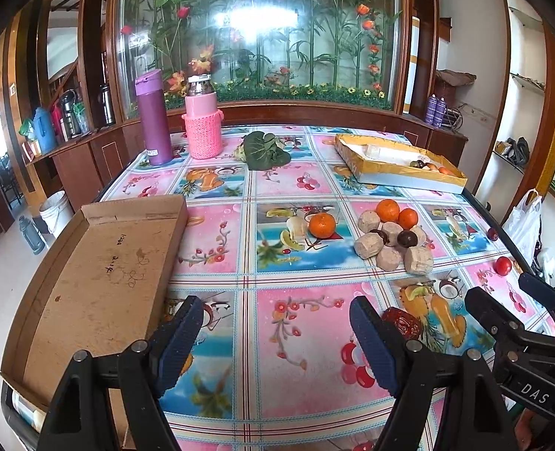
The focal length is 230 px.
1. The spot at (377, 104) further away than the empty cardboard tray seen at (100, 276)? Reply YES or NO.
YES
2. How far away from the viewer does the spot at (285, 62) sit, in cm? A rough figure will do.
111 centimeters
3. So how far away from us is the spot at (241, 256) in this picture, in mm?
260 millimeters
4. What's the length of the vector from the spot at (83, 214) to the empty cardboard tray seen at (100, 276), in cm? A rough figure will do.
15 centimeters
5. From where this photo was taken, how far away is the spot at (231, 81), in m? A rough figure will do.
1.15 meters
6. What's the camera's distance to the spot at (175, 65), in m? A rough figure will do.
1.00 meters
